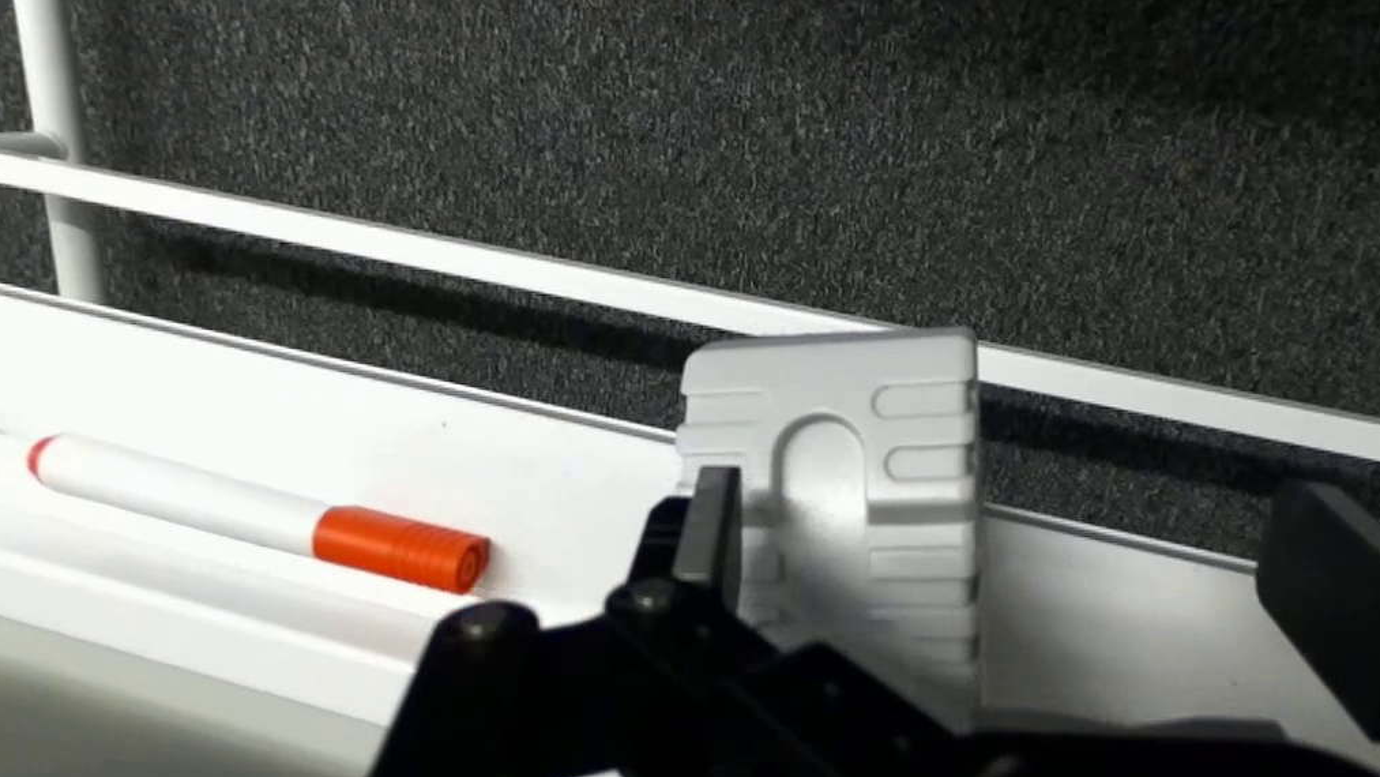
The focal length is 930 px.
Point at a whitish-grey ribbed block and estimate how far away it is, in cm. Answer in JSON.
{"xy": [822, 468], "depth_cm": 16.6}
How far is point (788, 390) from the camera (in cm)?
16.9
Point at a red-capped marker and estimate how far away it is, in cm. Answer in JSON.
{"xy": [187, 496], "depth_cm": 26.1}
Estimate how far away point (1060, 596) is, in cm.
22.3
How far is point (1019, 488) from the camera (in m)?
0.91
